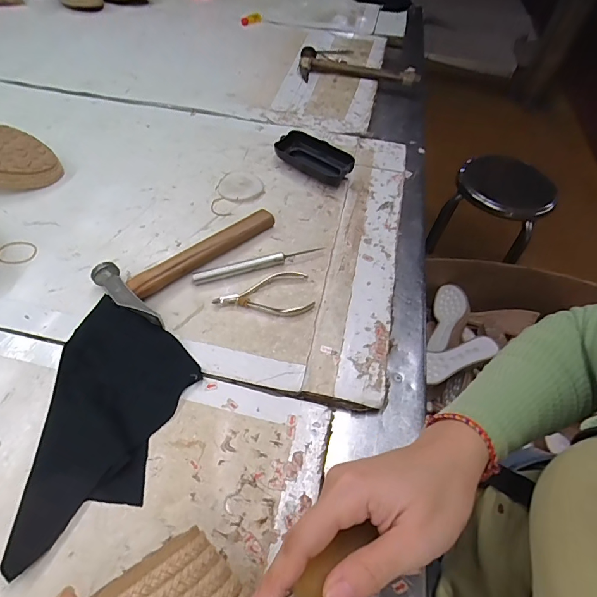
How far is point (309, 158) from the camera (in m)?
0.523
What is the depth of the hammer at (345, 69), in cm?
72.7
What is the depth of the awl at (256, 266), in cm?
42.3
